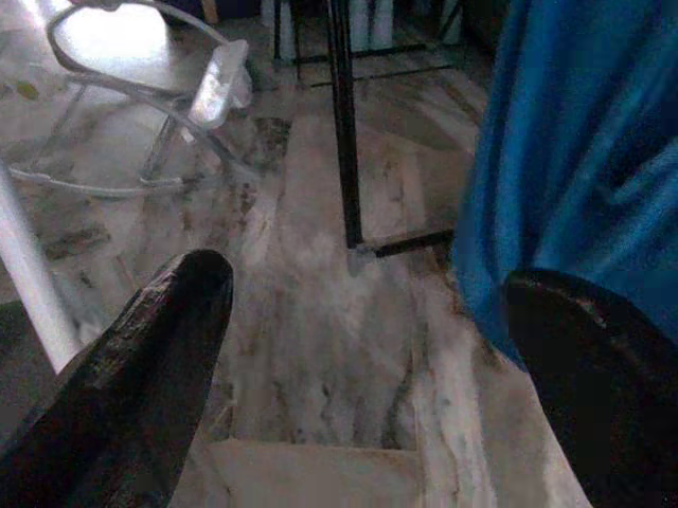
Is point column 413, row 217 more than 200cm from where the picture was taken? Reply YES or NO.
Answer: NO.
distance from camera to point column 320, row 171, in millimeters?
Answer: 1049mm.
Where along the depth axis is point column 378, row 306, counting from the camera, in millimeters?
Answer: 839mm.
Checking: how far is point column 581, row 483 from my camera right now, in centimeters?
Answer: 7.4cm.
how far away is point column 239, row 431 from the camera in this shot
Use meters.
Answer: 0.691m.
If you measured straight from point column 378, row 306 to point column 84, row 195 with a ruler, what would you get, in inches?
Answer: 27.6in.
